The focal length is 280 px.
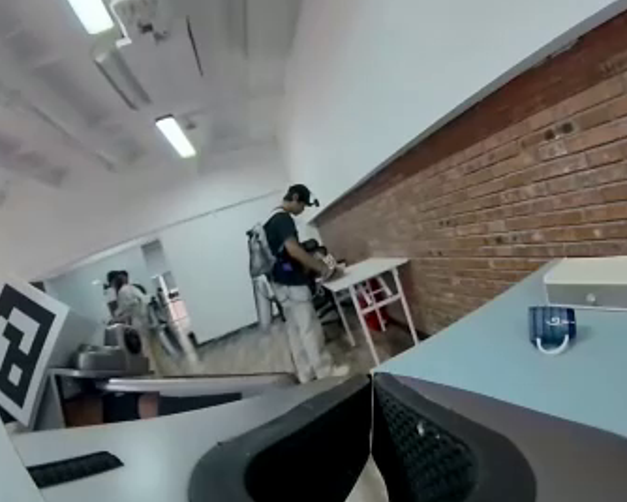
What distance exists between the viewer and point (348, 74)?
5.374 feet

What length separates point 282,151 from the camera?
4851 millimetres

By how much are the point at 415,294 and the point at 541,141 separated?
1527 mm

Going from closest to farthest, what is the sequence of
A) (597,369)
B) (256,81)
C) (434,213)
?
(597,369), (434,213), (256,81)

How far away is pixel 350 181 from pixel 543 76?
167.9cm

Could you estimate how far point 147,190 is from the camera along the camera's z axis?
15.323 ft

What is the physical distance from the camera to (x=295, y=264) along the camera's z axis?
86.53 inches

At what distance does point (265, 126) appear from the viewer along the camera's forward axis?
447.5 centimetres

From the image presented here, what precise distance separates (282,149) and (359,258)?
268.9 cm

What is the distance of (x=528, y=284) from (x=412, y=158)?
1034mm

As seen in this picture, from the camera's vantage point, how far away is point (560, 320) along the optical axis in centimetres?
40.5

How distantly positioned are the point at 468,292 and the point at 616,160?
104.3 cm

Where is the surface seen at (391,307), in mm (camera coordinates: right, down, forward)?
(744, 555, 2659)

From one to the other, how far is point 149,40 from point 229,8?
2.545ft

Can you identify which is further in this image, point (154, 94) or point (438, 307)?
point (154, 94)

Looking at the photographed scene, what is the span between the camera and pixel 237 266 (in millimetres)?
4861

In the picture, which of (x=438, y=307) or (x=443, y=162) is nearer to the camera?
(x=443, y=162)

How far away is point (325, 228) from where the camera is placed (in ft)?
14.086

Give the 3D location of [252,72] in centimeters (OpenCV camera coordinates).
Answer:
(-76.6, -202.5, 296.5)

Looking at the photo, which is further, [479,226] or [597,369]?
[479,226]

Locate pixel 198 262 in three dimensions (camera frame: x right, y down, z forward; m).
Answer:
(-1.965, 0.198, 4.814)

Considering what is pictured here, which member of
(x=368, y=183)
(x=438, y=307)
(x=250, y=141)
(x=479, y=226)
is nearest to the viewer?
(x=479, y=226)

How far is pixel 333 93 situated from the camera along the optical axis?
6.472 ft
